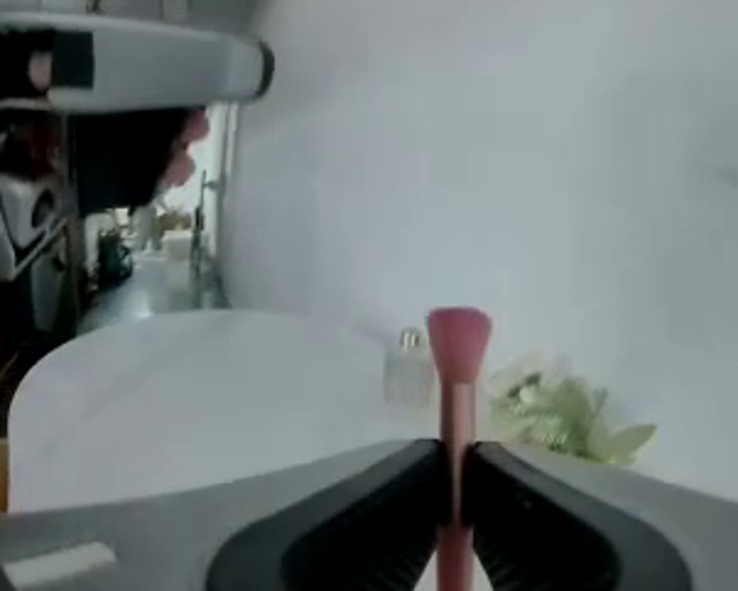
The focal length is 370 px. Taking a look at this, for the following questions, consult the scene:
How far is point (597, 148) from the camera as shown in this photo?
31.3 cm

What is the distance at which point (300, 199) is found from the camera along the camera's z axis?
4.137 feet

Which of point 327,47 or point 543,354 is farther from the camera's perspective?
point 327,47

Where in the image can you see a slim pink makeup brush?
[454,364]

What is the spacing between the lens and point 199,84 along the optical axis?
12.4 centimetres

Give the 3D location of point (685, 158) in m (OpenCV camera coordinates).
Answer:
(0.272, -0.120, 0.233)

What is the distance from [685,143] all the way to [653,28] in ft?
0.413

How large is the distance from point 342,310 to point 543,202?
0.665 metres

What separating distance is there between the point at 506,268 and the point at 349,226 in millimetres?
519

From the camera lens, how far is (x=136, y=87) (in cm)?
11.5

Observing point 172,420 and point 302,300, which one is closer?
point 172,420

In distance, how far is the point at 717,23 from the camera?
17.7cm

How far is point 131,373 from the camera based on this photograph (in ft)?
1.760

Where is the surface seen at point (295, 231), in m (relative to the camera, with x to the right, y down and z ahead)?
(-0.266, -0.224, 1.330)

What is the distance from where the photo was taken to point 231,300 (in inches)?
129.98

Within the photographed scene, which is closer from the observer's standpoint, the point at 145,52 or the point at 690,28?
the point at 145,52

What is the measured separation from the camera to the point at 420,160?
60.5 cm

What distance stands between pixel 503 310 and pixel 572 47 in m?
0.335
